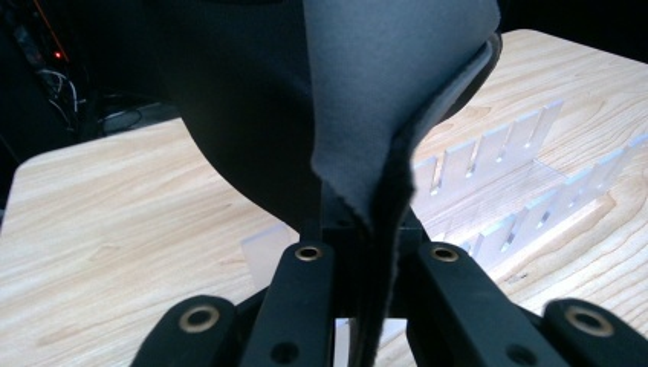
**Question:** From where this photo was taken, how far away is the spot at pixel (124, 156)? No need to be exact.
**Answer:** 35cm.

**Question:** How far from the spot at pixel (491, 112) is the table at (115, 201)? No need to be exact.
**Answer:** 42cm.

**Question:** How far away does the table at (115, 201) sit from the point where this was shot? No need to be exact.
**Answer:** 30cm.

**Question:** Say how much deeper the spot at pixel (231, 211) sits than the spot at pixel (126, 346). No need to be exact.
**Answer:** 8cm.

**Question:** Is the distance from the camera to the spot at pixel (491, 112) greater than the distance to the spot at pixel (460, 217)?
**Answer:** Yes.

